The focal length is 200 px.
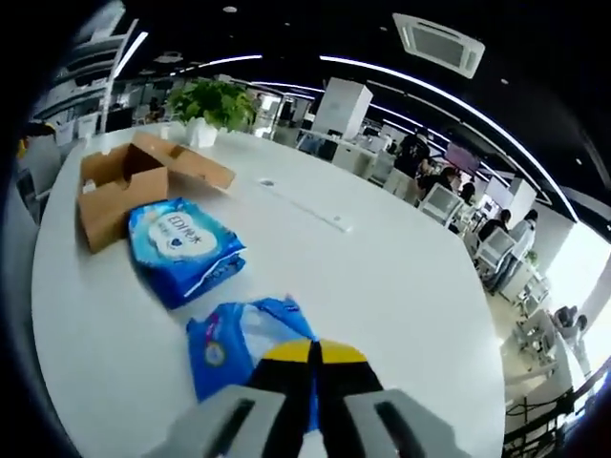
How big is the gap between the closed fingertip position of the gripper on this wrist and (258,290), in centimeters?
13.0

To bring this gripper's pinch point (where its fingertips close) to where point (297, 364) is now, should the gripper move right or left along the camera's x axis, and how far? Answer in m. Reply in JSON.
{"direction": "left", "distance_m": 0.019}

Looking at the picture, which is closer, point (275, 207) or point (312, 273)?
point (312, 273)

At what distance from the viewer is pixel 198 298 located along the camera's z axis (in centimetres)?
19.0

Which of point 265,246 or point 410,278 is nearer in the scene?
point 265,246

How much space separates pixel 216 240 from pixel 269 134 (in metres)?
6.26

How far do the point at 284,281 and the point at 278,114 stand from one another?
263.62 inches

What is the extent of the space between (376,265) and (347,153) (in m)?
3.02

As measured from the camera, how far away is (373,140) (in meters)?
4.87

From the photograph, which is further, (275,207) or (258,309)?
(275,207)

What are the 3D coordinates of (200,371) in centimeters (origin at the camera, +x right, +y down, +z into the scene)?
(-8.0, 8.8, 10.3)

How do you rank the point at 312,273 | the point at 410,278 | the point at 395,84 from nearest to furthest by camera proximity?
1. the point at 312,273
2. the point at 410,278
3. the point at 395,84

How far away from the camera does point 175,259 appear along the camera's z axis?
6.94 inches

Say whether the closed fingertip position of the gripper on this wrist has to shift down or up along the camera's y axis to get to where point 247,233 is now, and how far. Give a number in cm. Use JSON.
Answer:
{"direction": "up", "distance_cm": 7.6}

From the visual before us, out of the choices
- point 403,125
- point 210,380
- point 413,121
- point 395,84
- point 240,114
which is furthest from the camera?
point 403,125

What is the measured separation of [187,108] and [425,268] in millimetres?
858

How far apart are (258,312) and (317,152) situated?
187.35 inches

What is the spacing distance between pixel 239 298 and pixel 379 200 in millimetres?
654

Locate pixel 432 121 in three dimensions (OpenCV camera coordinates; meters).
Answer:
(3.648, -3.830, 4.526)

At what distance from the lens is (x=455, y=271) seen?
1.536ft

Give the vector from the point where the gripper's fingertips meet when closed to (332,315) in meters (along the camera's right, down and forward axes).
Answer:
(0.011, 0.030, 0.109)

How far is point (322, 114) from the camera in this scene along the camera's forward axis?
4.95 m

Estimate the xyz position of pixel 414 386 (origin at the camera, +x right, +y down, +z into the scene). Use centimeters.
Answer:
(11.9, 16.7, 17.3)

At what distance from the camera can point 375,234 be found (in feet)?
1.52

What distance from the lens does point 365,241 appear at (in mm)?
416

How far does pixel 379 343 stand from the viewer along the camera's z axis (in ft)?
0.71

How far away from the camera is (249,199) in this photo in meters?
0.41
